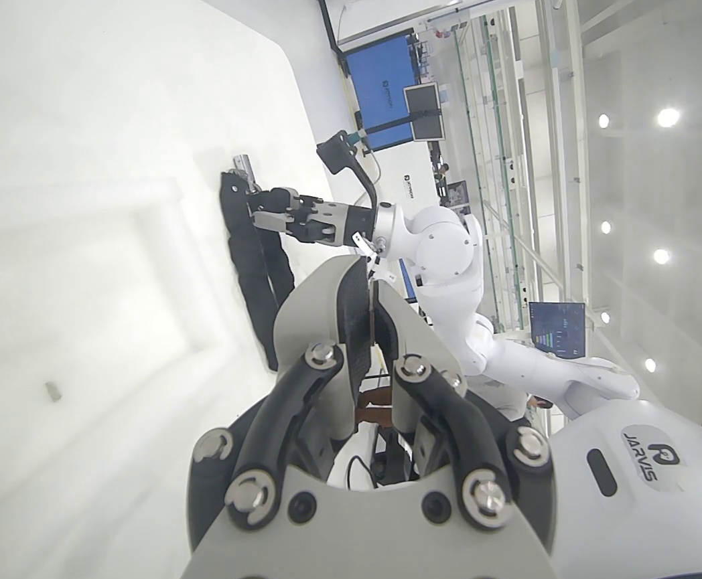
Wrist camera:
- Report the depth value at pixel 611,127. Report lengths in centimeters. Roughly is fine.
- About 390 centimeters.
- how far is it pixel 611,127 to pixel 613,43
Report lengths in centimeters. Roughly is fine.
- About 103 centimeters.
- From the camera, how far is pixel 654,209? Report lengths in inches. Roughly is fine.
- About 145 inches.
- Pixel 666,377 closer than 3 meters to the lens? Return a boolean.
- False
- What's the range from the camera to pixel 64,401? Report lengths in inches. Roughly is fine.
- About 8 inches.
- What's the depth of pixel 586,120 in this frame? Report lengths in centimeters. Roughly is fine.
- About 416 centimeters.
